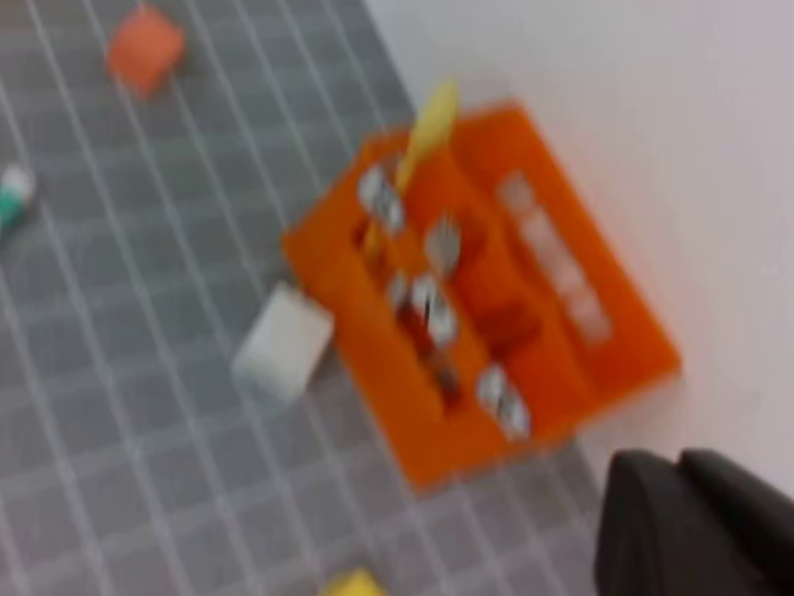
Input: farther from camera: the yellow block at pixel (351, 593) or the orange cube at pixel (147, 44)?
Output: The orange cube.
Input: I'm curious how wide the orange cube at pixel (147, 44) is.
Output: 0.042 m.
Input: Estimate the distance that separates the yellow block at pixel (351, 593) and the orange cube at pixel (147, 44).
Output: 0.373 m.
